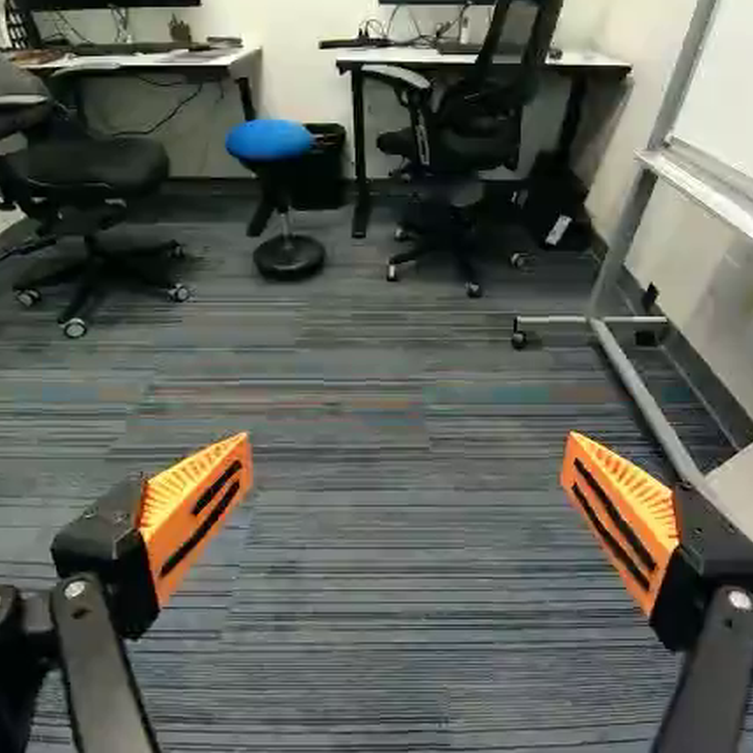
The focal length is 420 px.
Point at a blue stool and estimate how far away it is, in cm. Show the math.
Location: (268, 146)
Edge pixels: (267, 120), (284, 278)
Size in the image = sqrt((284 - 267)**2 + (278 - 120)**2) = 159 px
True size ~ 60.5 cm
Distance = focal length * true size / size in the image = 420 * 60.5 / 159 = 159.8 cm
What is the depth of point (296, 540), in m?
1.01
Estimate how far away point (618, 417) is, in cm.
129.9
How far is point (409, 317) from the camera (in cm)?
168.8
